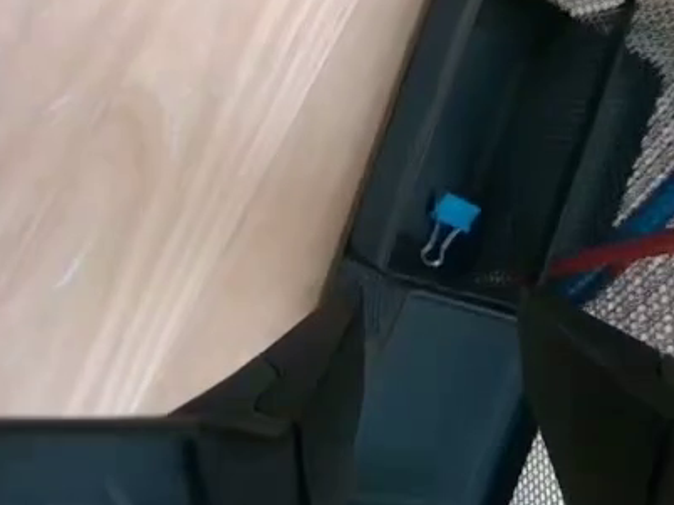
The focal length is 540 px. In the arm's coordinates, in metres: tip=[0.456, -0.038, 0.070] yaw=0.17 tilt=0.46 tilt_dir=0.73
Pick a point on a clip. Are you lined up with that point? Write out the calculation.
Clip: pixel (446, 225)
Spot straight below the gripper: (346, 254)
Offset right in the picture ~ 0.042 m
Offset up in the picture ~ 0.005 m
Picture right, in the arm's axes = (cos(yaw), sin(yaw)) = (cos(0.17), sin(0.17)) = (0.986, 0.169)
Picture up, in the arm's axes = (-sin(yaw), cos(yaw)) = (-0.169, 0.986)
Move = offset right * picture right + offset up * picture up = 0.042 * (0.986, 0.169) + 0.005 * (-0.169, 0.986) = (0.041, 0.012) m
New position = tip + move = (0.456, -0.038) + (0.041, 0.012) = (0.497, -0.026) m
Length of the move = sqrt(0.041**2 + 0.012**2) = 0.043 m
Lined up (within 0.02 m)? 0.043 >= 0.02, so no
